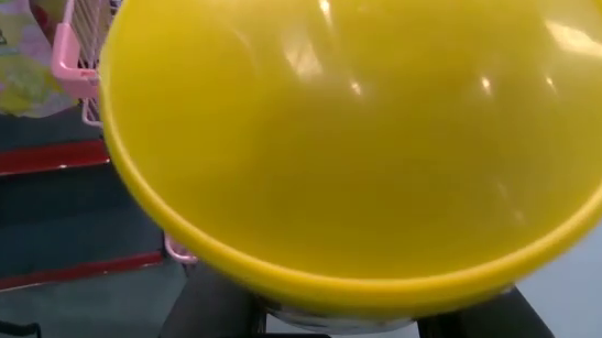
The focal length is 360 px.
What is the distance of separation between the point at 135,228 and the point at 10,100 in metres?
0.43

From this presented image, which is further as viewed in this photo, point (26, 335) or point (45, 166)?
point (26, 335)

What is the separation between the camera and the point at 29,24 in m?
0.46

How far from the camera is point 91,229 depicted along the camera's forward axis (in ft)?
2.85

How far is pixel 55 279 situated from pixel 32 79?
0.54 meters

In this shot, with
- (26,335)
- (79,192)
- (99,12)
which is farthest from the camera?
(79,192)

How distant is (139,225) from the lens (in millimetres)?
887

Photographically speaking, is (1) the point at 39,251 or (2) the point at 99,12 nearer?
(2) the point at 99,12

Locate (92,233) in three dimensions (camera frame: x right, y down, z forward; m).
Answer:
(-0.496, 0.156, 0.864)

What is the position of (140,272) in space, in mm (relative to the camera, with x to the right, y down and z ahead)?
(-416, 268, 933)

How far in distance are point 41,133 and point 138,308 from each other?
1.736 feet

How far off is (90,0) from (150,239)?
0.57 meters

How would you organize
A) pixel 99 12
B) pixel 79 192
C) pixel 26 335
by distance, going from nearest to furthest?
pixel 99 12 < pixel 26 335 < pixel 79 192

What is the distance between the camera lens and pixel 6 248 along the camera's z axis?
32.51 inches

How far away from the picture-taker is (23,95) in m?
0.53

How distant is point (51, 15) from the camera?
0.57m

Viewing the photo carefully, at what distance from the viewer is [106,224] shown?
878 mm

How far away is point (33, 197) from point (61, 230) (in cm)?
11.6

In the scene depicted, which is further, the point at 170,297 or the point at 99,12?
the point at 170,297

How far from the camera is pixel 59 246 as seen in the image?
2.765 ft

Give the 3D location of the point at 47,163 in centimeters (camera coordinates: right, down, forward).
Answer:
(-38.9, -0.8, 56.0)

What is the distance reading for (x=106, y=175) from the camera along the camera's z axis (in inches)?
36.80

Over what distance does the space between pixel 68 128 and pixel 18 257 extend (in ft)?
1.52
